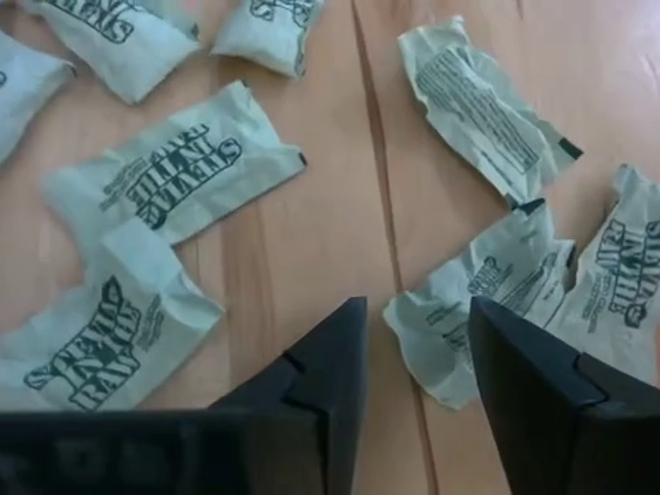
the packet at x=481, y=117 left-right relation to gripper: right
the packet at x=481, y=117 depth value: 0.125 m
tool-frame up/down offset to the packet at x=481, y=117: 0.045 m up
